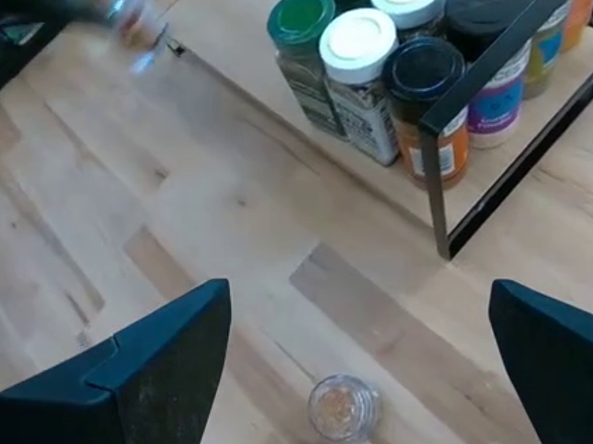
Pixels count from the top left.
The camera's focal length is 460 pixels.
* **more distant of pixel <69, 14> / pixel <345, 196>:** pixel <345, 196>
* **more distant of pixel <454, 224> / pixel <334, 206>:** pixel <334, 206>
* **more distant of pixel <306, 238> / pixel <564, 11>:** pixel <306, 238>
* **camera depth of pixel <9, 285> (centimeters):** 48.9
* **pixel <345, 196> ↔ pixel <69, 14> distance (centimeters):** 24.2
